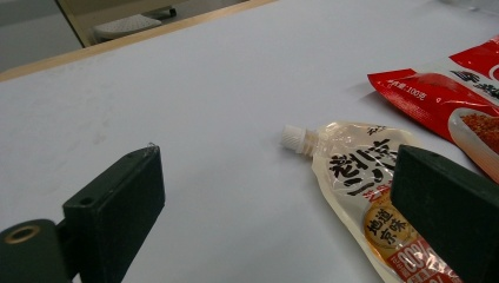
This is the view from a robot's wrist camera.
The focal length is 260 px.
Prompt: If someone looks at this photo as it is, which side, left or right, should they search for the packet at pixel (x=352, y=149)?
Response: Right

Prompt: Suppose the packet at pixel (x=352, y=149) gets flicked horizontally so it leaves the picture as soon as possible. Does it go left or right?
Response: Right

